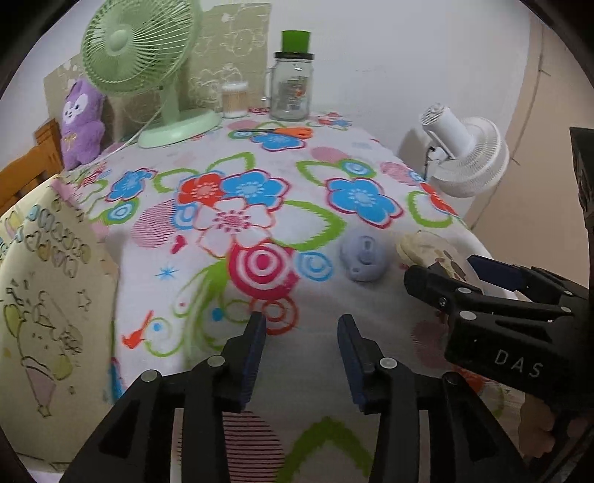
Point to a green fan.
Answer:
(137, 55)

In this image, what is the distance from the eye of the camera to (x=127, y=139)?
34.7cm

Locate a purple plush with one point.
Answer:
[80, 123]

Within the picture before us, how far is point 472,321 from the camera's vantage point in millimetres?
61

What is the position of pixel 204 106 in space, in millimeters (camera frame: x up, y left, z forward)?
(354, 220, 409)

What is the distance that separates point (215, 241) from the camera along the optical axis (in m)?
0.170

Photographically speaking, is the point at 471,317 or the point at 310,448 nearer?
the point at 471,317

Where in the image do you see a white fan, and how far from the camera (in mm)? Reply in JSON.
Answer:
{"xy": [467, 156], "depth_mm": 449}

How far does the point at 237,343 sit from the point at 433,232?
20.4cm

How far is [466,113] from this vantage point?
54.8cm

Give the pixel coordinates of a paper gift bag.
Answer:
[40, 297]

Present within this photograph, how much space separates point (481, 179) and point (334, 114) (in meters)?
0.405

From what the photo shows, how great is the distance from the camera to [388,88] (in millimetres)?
470

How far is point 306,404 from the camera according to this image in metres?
0.103

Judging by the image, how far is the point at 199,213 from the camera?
0.191m

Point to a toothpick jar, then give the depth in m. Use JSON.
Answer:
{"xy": [234, 100], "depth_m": 0.365}

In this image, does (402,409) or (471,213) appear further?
(471,213)

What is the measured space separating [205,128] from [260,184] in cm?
22.8

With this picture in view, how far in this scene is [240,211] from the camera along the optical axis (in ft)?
0.639

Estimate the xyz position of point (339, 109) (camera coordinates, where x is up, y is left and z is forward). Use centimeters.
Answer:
(39.7, -10.8, 50.4)

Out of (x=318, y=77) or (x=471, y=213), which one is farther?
(x=471, y=213)

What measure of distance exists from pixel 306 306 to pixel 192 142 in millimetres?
325
